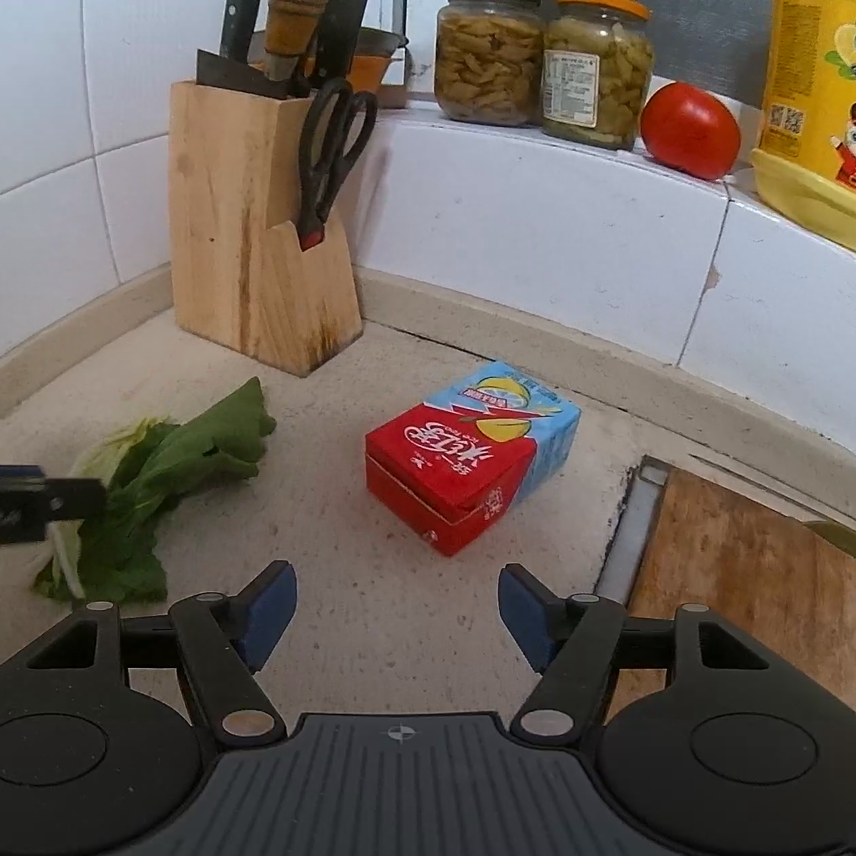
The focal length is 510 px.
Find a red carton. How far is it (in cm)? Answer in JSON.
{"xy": [456, 459], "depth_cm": 24.2}
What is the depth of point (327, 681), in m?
0.199
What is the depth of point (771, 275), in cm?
23.6
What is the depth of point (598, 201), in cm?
27.6
